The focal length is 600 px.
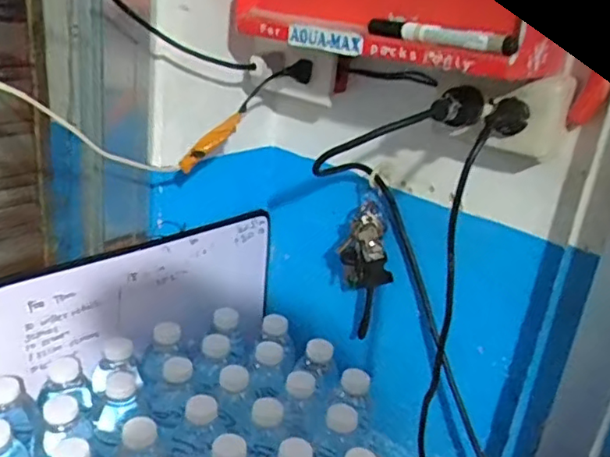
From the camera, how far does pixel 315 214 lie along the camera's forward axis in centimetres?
81.7

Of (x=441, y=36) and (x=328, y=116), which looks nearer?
(x=441, y=36)

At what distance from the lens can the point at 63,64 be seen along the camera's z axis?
73.6 centimetres

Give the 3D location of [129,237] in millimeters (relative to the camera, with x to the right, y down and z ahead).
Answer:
(-207, 11, 705)

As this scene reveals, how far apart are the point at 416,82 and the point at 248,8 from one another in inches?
7.84

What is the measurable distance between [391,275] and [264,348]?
177 millimetres

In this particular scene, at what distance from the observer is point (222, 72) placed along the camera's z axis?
2.345 feet

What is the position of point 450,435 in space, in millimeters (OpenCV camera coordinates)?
(182, 260, 750)

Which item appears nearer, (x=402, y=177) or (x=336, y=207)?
(x=402, y=177)

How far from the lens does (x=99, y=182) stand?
0.681 meters

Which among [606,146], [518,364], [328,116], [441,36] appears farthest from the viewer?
[328,116]

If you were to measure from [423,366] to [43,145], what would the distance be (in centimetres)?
59.6

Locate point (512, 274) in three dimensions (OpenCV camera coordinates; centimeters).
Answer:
(22.3, 4.9, 64.0)

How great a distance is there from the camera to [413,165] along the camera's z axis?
0.694 m

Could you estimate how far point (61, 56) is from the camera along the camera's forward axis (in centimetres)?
74.2

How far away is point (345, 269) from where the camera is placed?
0.761 m

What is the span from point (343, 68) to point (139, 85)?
242mm

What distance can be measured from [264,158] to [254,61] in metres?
0.170

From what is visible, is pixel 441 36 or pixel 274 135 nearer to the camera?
pixel 441 36

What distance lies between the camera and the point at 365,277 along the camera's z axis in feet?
2.445

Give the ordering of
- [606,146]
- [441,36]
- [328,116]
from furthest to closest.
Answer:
[328,116], [606,146], [441,36]

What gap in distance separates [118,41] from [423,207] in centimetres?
37.4

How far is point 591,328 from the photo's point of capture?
88.7 cm
